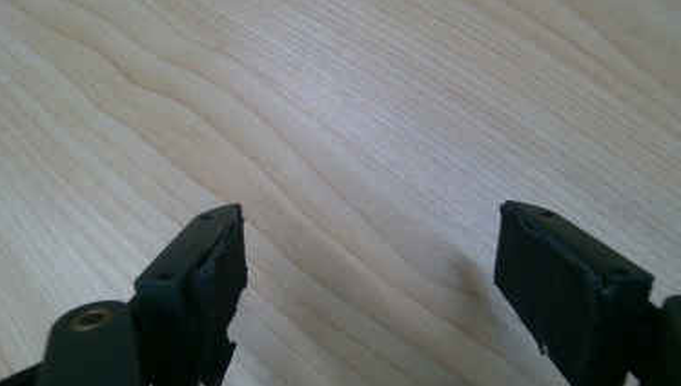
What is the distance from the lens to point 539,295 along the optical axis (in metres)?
0.079

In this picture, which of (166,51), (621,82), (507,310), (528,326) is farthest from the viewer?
(166,51)

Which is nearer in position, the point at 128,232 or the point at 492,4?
the point at 128,232

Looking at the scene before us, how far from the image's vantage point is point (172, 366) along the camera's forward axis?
6.7cm

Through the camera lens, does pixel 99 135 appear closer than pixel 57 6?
Yes

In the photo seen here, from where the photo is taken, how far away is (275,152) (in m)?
0.137

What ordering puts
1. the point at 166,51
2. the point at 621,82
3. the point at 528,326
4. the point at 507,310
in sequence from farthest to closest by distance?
the point at 166,51 > the point at 621,82 > the point at 507,310 > the point at 528,326

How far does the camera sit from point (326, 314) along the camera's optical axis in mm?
117

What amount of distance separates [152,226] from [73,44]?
0.309ft

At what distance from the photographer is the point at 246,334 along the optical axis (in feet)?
0.381

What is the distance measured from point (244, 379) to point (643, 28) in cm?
17.9

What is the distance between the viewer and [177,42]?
16.0cm

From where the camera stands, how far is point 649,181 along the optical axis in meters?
0.123

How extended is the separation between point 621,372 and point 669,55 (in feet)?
0.410

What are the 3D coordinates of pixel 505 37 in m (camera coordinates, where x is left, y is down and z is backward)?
(-0.061, -0.057, -0.147)

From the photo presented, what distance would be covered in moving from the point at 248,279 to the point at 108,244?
1.98 inches

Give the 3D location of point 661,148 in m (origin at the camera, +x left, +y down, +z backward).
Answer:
(-0.103, -0.014, -0.126)

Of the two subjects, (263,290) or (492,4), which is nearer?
(263,290)

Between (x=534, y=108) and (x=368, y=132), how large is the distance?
57mm

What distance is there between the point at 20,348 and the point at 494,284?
146 mm

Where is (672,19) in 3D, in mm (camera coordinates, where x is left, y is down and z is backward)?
(-119, -62, -143)

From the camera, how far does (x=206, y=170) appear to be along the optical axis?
0.450 feet

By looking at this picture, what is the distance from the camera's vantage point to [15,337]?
0.122m
